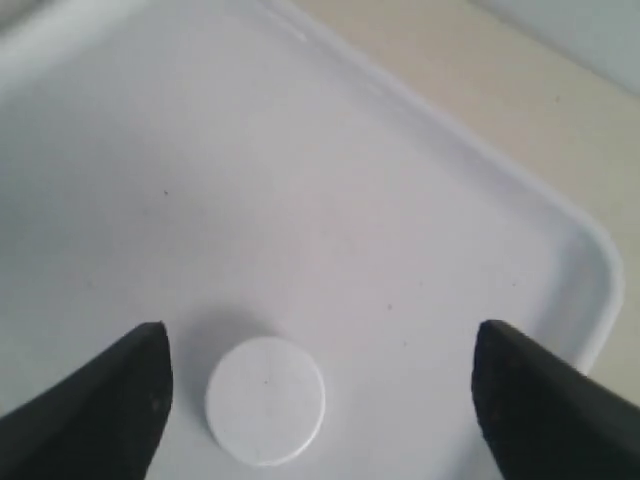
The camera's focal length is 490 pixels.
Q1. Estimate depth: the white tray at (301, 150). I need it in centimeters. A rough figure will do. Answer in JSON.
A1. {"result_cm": 24}

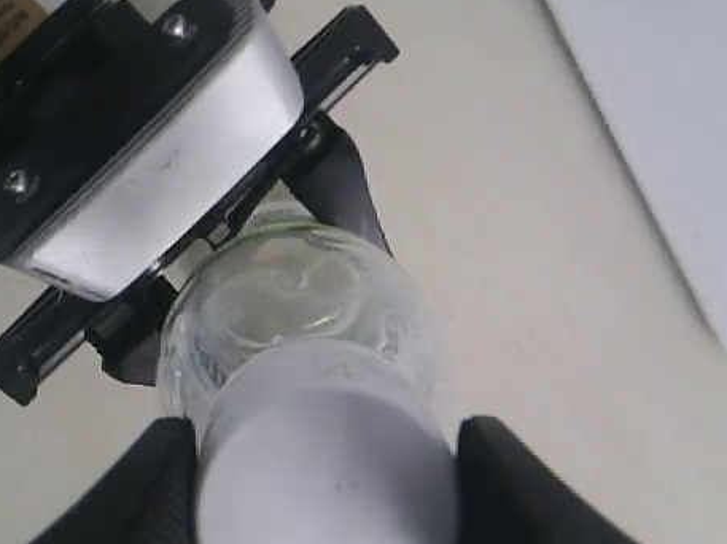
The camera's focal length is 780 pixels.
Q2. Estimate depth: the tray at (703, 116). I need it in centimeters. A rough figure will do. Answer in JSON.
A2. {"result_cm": 34}

